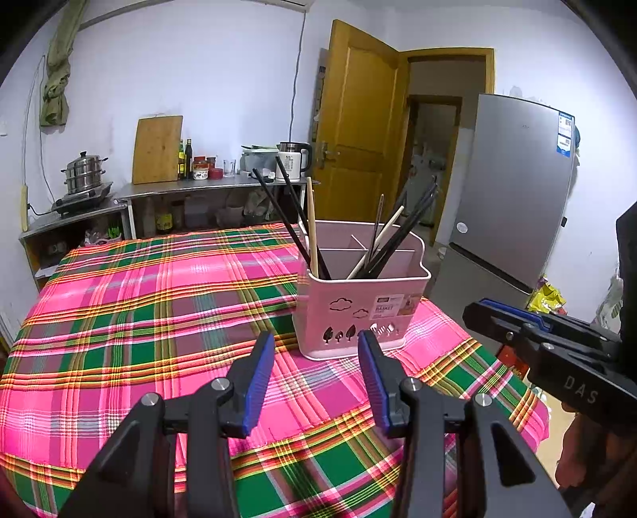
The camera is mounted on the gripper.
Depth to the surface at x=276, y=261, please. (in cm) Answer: 48.6 cm
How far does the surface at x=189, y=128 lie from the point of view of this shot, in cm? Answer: 122.8 cm
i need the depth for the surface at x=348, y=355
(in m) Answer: 0.289 m
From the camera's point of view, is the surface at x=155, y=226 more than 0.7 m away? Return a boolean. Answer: true
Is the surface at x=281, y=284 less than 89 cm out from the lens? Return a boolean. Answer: true
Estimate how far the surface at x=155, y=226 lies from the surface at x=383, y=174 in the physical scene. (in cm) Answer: 173.6 cm
